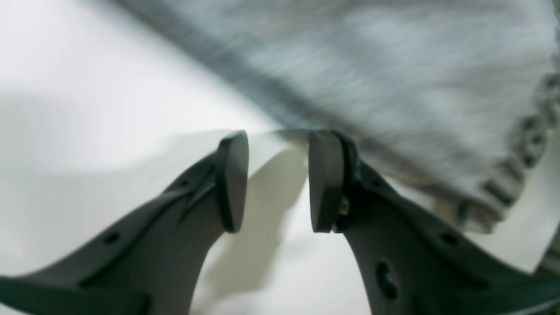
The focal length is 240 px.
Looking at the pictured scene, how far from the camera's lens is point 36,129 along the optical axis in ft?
0.331

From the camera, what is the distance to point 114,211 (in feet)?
0.369

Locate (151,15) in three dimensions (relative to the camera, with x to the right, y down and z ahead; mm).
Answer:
(-59, -64, 104)

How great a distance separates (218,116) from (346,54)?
73 millimetres

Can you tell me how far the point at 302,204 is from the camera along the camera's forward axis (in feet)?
0.440

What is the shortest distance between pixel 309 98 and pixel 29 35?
0.406ft

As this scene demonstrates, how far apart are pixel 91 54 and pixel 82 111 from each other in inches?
0.97

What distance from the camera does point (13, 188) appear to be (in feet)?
0.337

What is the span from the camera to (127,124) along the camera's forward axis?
108 mm

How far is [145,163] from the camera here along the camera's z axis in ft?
0.371

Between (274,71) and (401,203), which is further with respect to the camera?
(274,71)

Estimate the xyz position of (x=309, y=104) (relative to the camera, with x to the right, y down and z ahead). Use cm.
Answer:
(1.3, -2.9, 12.4)

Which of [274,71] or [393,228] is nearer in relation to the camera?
[393,228]

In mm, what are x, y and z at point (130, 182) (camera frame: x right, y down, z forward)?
(-73, 11, 112)

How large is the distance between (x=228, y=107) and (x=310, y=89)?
0.141 feet

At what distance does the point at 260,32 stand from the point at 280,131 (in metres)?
0.049

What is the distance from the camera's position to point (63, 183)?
0.347 feet

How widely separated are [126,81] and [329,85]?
97mm

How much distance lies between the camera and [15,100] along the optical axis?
0.098m

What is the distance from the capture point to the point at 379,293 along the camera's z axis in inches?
2.97
